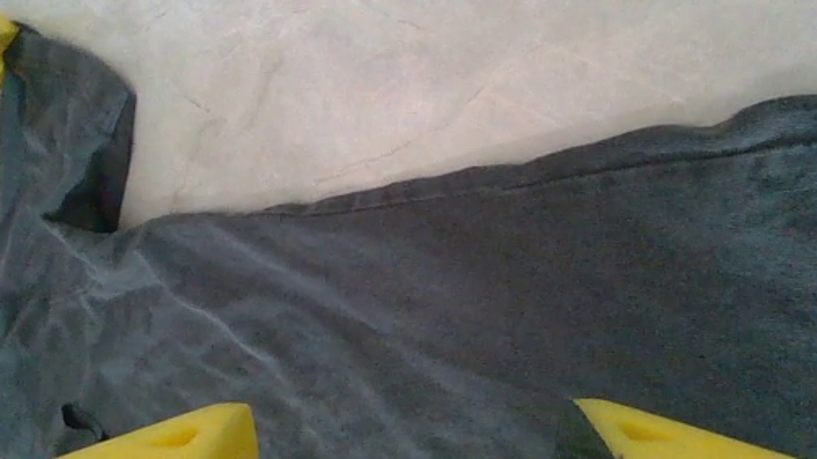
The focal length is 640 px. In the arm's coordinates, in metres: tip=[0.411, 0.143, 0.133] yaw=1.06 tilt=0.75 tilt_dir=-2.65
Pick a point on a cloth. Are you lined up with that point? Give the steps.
Cloth: at (720, 280)
Where the gripper would land, going straight down: (657, 286)
Offset right in the picture ≈ 0.016 m
Offset up in the picture ≈ 0.003 m
Picture right, in the arm's axes = (cos(yaw), sin(yaw)) = (cos(1.06), sin(1.06)) = (0.489, 0.872)
Picture up, in the arm's axes = (-sin(yaw), cos(yaw)) = (-0.872, 0.489)
Move = offset right × picture right + offset up × picture up = 0.016 × (0.489, 0.872) + 0.003 × (-0.872, 0.489) = (0.005, 0.015) m
Target = tip + move = (0.411, 0.143) + (0.005, 0.015) = (0.416, 0.158) m
Length of the move = √(0.005² + 0.015²) = 0.016 m
Lined up (within 0.02 m)? 0.016 < 0.02, so yes
